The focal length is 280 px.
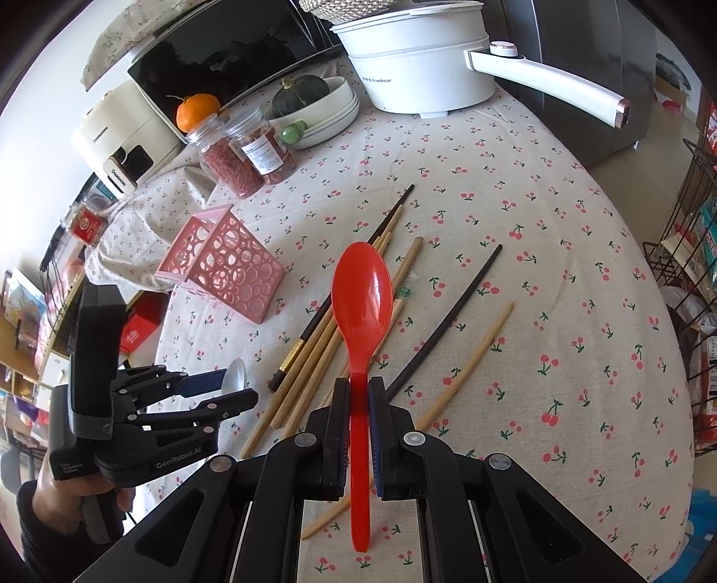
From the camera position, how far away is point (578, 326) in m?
0.157

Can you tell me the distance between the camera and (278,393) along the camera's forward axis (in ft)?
0.707

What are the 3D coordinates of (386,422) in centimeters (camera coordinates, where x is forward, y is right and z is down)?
(8.7, 0.9, 3.5)

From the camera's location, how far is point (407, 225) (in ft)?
0.829

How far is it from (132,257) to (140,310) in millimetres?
377

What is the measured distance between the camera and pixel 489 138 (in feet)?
0.880

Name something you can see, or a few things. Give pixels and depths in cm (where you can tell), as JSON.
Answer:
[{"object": "red spoon", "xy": [363, 296], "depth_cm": 12.9}, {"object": "white pot", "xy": [417, 67]}, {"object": "worktop", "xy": [560, 278], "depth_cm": 17.6}]

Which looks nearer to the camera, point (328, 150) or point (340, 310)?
point (340, 310)

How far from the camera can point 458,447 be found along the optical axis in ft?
0.517

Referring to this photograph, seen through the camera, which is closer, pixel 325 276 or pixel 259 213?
pixel 325 276

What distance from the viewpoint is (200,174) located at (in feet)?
1.630

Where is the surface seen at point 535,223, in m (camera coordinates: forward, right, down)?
(0.204, 0.158, -0.084)

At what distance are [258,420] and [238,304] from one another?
106 mm

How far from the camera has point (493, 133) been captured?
10.62 inches

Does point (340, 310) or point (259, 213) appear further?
point (259, 213)

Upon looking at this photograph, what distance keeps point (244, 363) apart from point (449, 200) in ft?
0.847

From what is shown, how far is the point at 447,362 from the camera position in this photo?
0.186 meters

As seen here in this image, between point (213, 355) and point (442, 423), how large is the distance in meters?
0.241
